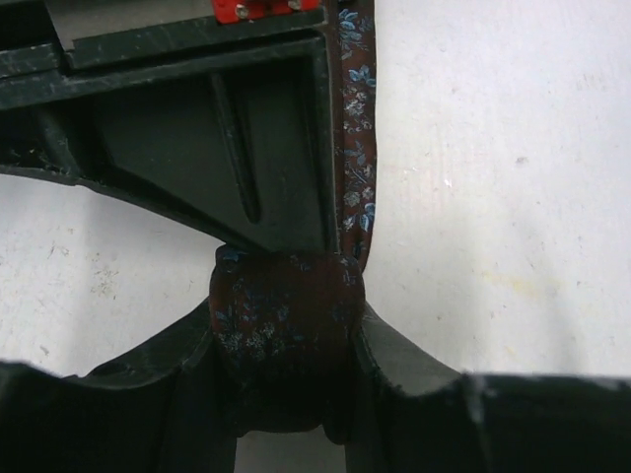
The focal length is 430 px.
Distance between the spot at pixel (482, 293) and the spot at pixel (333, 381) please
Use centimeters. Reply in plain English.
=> Measured in 3D, the distance from the spot at pixel (482, 293) to the spot at pixel (333, 381) is 7.8 cm.
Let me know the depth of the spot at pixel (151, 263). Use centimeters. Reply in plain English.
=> From the viewpoint of this photo, the spot at pixel (151, 263) is 15.7 cm away.
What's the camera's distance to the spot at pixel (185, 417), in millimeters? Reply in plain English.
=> In this image, the depth of the spot at pixel (185, 417) is roughly 73 mm.
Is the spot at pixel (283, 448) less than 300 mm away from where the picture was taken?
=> yep
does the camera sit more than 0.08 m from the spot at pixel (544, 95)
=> yep
